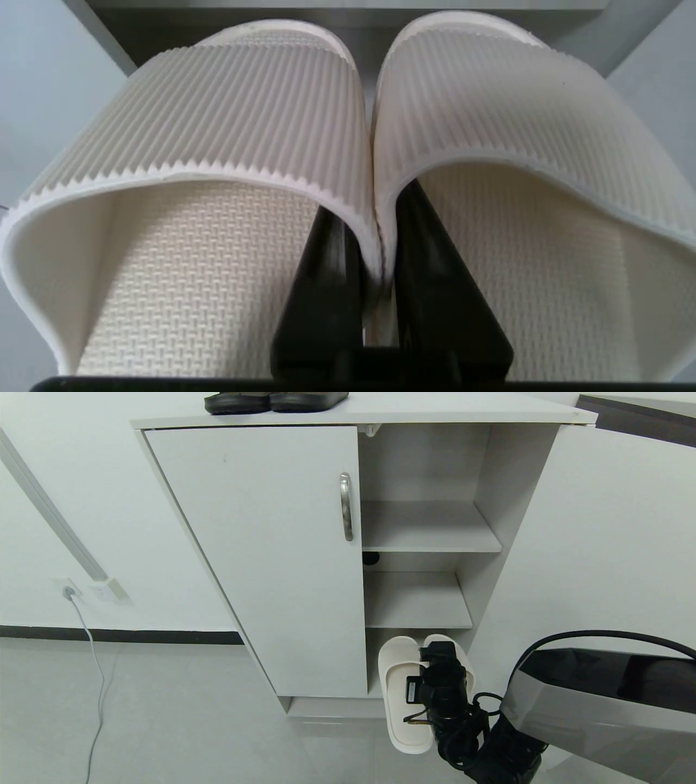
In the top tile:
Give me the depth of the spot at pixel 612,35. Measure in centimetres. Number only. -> 19.4
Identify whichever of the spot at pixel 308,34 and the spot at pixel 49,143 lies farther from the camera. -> spot at pixel 49,143
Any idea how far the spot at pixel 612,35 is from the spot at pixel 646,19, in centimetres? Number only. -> 1.9
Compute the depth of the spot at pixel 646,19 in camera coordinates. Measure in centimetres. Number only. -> 17.4
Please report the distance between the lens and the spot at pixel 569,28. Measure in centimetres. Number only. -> 21.5
